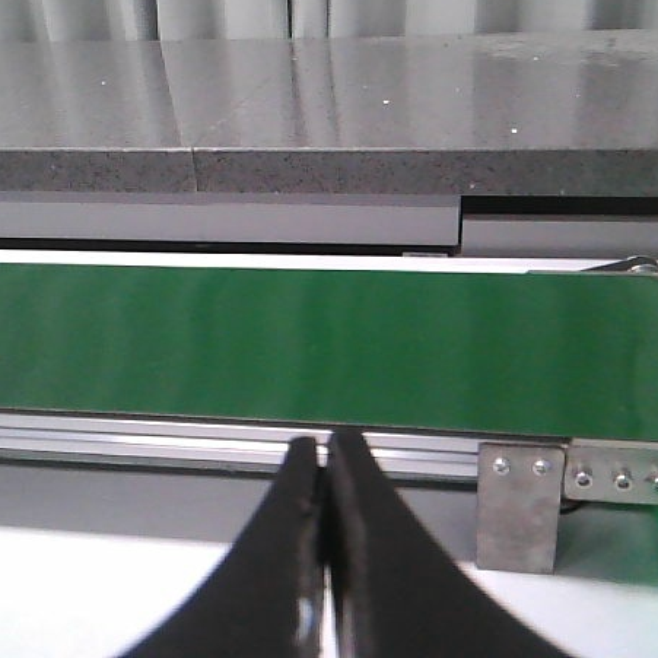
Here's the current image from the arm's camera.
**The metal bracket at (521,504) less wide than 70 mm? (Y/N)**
Y

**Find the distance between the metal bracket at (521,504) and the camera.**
about 30.0 cm

